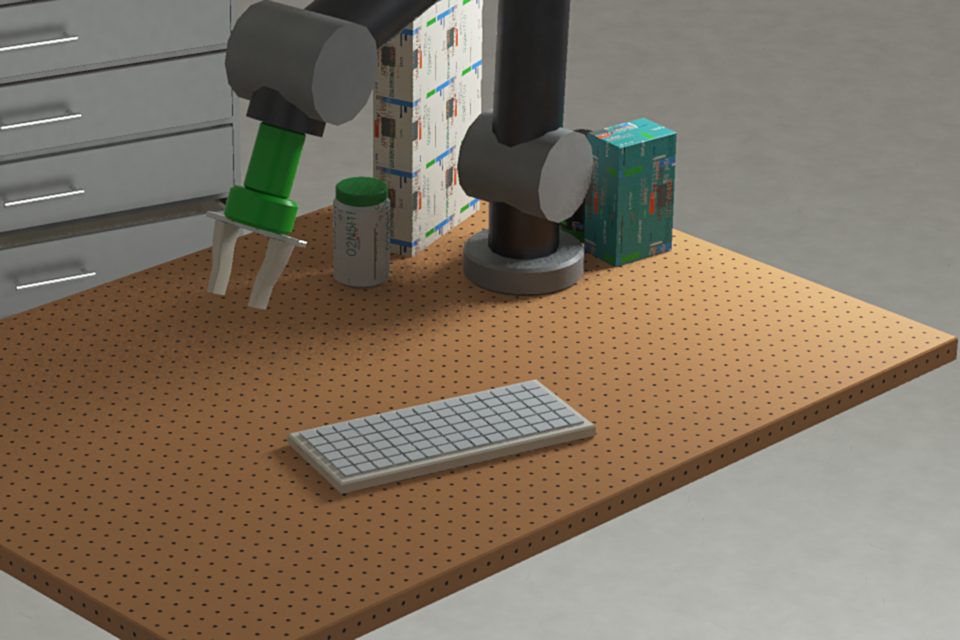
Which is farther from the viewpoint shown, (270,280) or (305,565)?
(270,280)

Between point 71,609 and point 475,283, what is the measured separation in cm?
83.1

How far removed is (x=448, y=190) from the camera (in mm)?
3917

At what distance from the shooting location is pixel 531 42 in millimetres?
3672

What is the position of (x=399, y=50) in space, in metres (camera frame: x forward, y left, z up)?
(3.766, 0.094, 0.315)

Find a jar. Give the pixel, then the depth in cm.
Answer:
[361, 232], 374.2 cm

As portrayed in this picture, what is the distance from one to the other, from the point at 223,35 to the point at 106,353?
2.121m

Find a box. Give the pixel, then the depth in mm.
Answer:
[630,192], 3818 mm

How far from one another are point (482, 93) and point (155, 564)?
404.2 centimetres

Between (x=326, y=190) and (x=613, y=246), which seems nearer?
(x=613, y=246)

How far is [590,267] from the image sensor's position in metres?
3.845

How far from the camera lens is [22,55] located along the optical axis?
5.492 m

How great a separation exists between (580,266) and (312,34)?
0.609 meters

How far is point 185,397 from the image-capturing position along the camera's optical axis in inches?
137.99

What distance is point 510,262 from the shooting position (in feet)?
12.360

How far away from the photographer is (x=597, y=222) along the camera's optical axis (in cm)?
385.3

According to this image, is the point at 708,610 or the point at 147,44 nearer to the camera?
the point at 708,610

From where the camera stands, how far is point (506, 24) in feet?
12.070

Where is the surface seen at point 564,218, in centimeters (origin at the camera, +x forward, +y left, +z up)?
(375.9, -9.9, 11.9)
